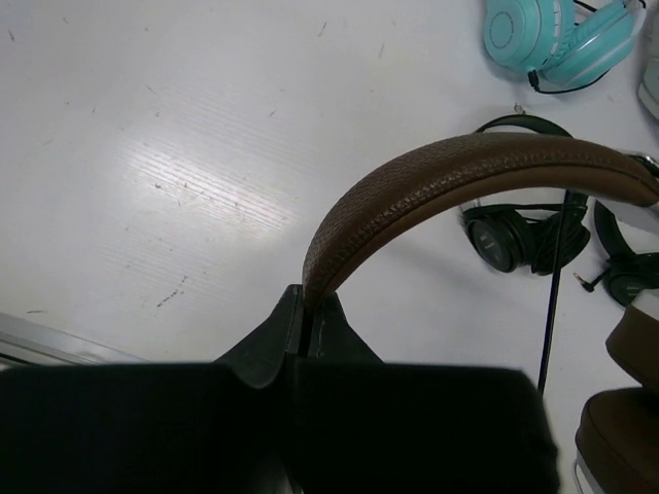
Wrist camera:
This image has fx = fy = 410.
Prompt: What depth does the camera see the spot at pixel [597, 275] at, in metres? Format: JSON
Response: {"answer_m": 0.466}

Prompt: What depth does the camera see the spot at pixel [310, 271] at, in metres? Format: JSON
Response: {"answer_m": 0.117}

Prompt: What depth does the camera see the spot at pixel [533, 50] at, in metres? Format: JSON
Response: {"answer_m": 0.388}

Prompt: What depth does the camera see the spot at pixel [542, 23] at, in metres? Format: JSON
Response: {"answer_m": 0.372}

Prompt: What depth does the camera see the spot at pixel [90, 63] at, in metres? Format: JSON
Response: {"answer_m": 0.374}

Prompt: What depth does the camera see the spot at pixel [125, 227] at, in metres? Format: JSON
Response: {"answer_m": 0.382}

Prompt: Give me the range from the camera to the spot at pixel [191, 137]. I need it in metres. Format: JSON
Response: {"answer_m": 0.390}

